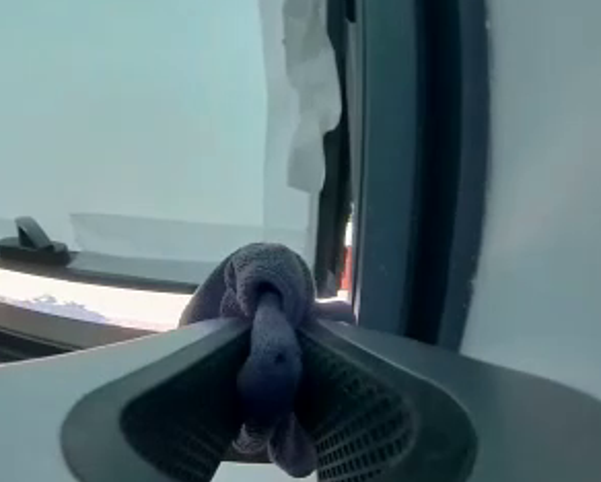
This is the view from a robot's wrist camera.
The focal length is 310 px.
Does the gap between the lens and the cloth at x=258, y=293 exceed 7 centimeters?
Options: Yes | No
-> Yes
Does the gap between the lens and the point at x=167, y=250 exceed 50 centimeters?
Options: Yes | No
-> No
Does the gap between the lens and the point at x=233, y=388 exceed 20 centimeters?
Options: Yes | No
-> No
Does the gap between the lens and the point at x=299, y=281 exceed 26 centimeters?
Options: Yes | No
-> No
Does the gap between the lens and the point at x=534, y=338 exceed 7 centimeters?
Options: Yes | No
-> Yes
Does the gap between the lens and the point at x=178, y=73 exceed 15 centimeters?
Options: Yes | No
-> Yes
